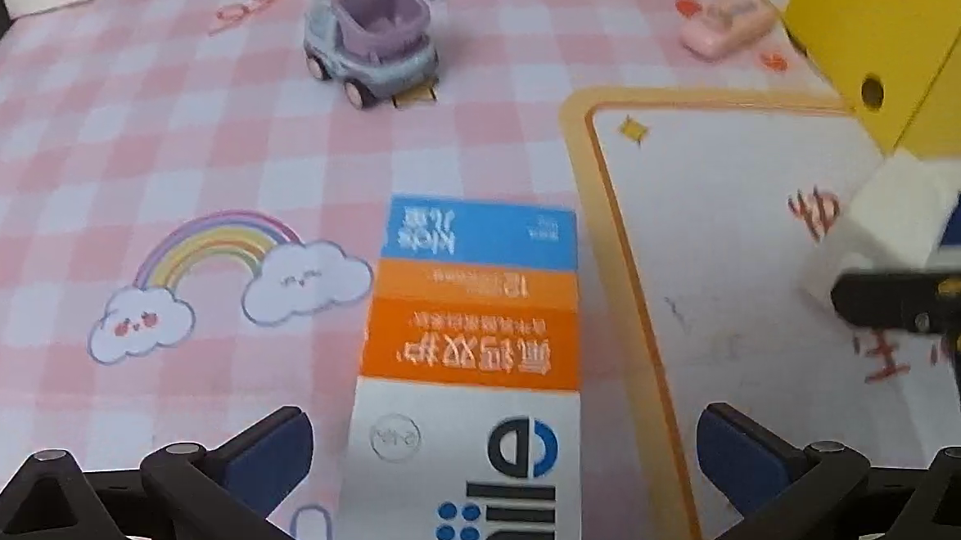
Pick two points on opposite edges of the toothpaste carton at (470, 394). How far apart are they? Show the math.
Physical size ~ 5.2 cm
Opposite edges: (356, 392), (578, 397)
Apparent size = sqrt((578 - 356)**2 + (397 - 392)**2) = 222 px
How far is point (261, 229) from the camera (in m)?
0.214
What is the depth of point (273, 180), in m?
0.228
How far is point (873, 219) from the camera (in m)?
0.157
